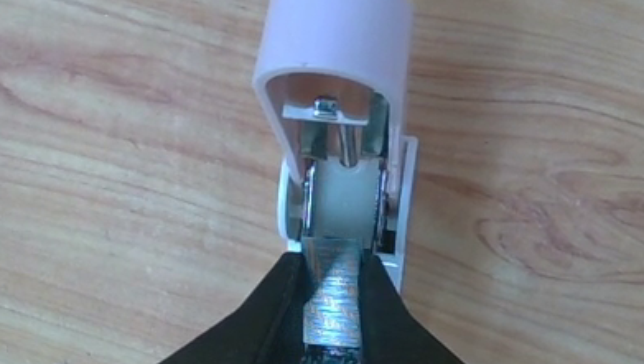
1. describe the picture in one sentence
Black gripper fingers hold a shiny metal strip of staples over a white stapler with its top raised, on a light wood-grain surface.
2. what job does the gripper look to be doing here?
It looks to be loading a strip of staples into a stapler.
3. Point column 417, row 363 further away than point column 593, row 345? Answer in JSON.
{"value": false}
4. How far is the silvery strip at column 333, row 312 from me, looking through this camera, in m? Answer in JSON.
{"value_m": 0.148}
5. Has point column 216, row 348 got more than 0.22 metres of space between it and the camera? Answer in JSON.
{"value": false}
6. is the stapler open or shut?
open
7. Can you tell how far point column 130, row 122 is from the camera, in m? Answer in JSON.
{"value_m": 0.176}
